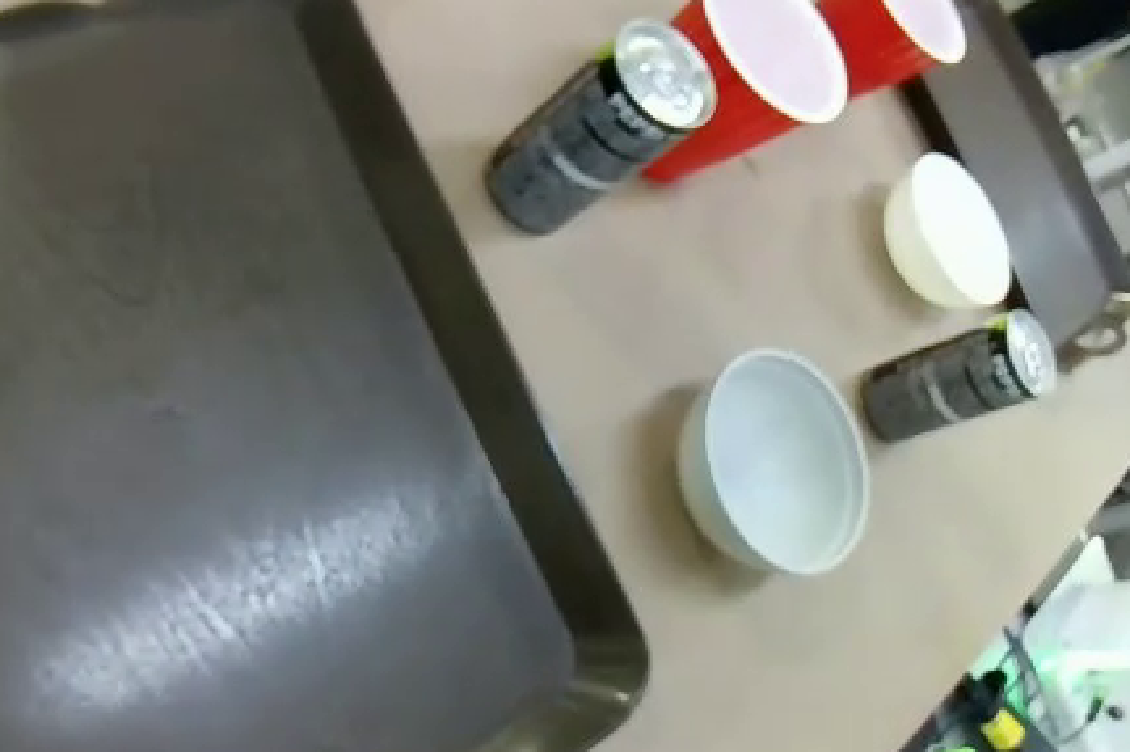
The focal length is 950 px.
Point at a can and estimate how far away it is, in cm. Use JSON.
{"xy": [641, 98], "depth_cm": 35.9}
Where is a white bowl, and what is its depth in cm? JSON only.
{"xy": [774, 478], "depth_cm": 50.5}
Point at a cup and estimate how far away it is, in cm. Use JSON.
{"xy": [764, 40], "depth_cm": 43.8}
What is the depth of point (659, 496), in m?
0.462
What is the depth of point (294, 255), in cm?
37.0
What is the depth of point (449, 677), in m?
0.366
